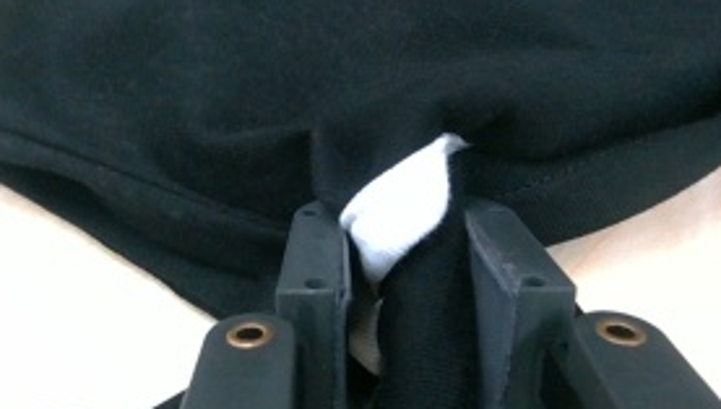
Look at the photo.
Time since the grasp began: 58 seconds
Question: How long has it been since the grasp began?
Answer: 58 seconds

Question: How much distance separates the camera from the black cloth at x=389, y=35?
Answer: approximately 160 mm

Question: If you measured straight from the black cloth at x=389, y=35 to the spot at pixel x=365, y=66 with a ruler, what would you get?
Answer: approximately 16 mm

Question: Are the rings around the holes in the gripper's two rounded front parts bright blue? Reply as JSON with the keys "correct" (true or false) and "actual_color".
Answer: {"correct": false, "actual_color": "brass"}

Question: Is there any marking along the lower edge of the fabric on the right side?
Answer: Yes, a faint line of stitching runs along it, near the hem.

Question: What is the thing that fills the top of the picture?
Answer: It is a piece of dark fabric, probably a garment.

